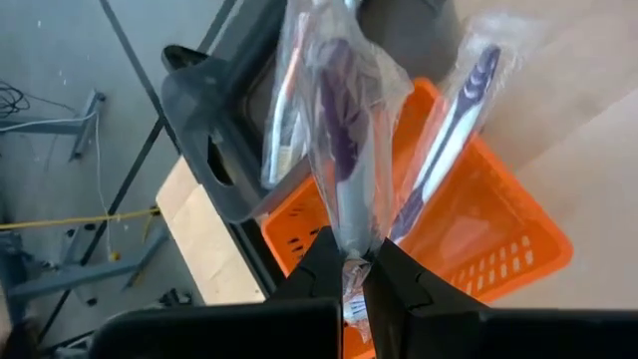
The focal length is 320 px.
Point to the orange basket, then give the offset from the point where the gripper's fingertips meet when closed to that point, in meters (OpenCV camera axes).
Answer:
(489, 248), offset (0.095, 0.022, 0.091)

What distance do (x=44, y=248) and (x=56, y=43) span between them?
1.764m

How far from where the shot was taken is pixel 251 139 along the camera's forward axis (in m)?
0.294

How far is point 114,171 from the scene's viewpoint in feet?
7.281

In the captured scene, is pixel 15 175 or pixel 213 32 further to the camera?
pixel 15 175

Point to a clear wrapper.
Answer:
[343,150]

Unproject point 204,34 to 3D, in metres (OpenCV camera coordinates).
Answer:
(-0.584, -0.741, 1.604)

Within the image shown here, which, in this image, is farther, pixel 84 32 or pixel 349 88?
pixel 84 32

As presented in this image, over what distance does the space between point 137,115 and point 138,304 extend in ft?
4.002

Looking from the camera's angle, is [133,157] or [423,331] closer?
[423,331]

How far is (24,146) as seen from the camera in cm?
316.8

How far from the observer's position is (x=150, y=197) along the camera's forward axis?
1984 mm

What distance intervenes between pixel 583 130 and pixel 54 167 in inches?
143.09

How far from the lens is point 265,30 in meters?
0.248

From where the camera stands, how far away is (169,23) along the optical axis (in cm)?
176.2

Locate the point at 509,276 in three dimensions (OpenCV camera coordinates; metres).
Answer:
(0.091, 0.046, 0.155)

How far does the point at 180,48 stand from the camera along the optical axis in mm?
317

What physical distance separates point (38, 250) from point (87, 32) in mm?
2013

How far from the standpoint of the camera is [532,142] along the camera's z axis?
0.188m
